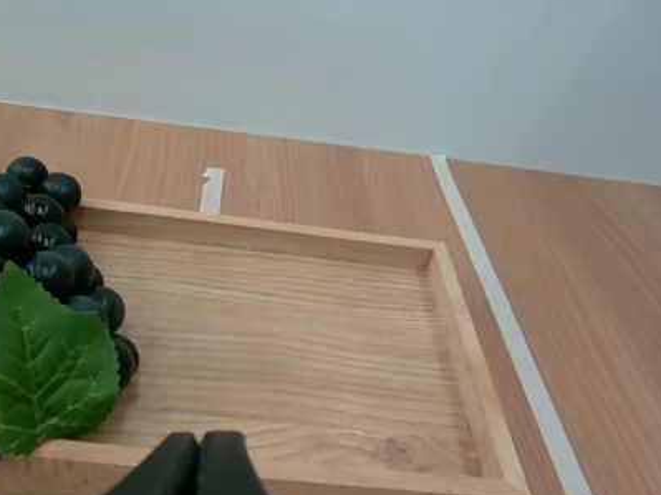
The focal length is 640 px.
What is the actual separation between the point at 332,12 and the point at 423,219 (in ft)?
0.488

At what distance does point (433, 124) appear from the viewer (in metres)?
0.484

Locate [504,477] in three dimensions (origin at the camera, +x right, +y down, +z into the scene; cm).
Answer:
(6.3, 8.4, 23.5)

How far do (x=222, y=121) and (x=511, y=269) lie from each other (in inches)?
8.96

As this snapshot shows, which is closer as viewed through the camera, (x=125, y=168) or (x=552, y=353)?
(x=552, y=353)

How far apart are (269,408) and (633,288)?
0.829 feet

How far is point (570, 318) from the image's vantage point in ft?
1.191

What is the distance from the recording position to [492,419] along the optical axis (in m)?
0.257

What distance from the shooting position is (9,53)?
430 millimetres

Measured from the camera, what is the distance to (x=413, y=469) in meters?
0.248

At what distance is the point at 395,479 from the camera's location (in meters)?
0.224

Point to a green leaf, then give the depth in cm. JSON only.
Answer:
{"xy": [35, 363], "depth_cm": 20.3}

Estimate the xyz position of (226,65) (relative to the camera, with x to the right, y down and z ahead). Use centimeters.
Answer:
(-7.3, -12.6, 44.6)

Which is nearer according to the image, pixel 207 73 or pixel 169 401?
pixel 169 401

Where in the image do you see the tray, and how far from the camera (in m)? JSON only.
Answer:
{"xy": [292, 336], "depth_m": 0.295}

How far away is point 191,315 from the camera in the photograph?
0.294m

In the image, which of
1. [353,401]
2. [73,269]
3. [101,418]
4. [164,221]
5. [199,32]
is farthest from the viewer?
[199,32]

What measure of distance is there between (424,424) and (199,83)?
0.969 ft

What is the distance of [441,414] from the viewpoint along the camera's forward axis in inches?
10.81
